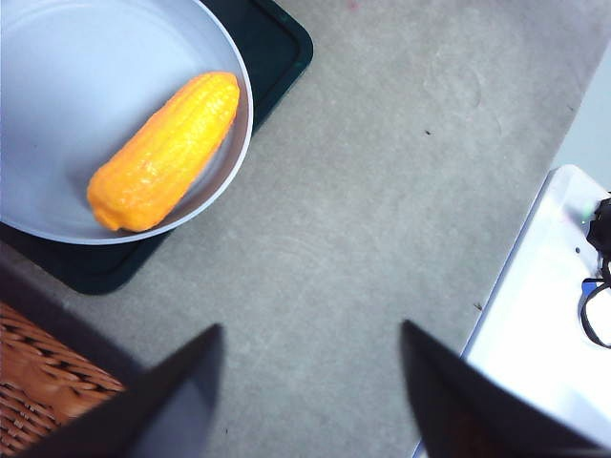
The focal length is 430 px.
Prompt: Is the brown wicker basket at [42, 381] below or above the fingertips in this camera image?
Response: Below.

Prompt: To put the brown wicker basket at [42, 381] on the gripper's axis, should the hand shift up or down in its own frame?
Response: Down.

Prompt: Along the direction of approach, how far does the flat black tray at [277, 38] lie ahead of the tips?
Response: 29.3 cm.

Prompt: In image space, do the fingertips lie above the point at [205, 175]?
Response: No.

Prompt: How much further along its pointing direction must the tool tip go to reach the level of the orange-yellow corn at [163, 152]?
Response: 16.4 cm.

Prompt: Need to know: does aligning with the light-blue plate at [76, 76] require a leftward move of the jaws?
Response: Yes.

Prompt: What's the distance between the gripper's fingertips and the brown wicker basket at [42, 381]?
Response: 18.4 cm.

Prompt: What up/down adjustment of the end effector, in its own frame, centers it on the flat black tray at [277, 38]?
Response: 9.3 cm up.

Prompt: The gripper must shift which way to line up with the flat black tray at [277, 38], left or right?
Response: Left.

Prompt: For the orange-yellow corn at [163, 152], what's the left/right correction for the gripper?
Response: 9.3 cm left.

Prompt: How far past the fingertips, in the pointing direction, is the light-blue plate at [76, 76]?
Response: 22.3 cm.

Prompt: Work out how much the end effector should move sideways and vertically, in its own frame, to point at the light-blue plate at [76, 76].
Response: 16.9 cm left, then 6.4 cm up.

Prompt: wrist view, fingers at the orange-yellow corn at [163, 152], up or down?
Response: Up.

